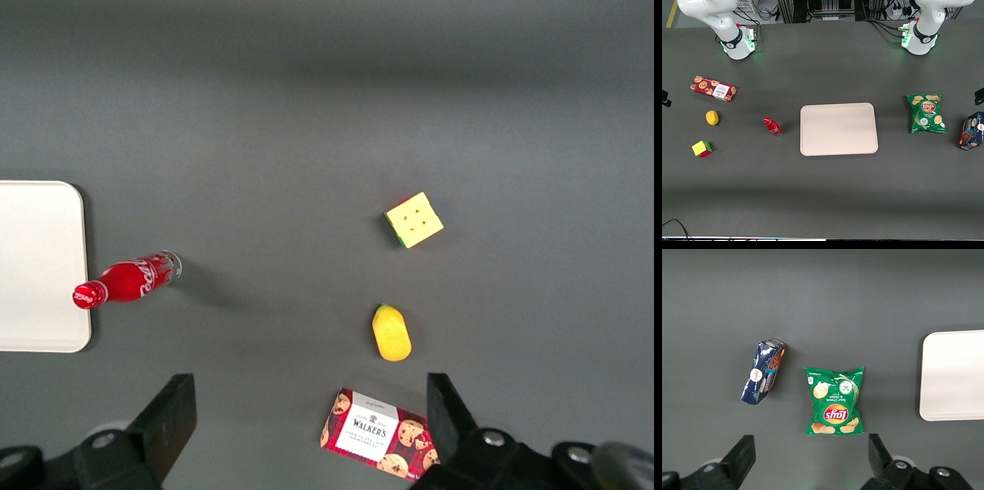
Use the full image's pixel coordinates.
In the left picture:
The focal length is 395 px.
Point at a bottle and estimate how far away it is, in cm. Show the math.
Pixel: (128, 281)
Edges: (122, 262), (132, 300)
Size in pixels = √((132 − 122)² + (300 − 262)²) = 39 px
True size ≈ 4.8 cm
Depth = focal length × true size / size in pixels = 395 × 4.8 / 39 = 48.6 cm
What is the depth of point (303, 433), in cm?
62.0
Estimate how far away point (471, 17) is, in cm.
55.6
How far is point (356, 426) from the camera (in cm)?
55.9
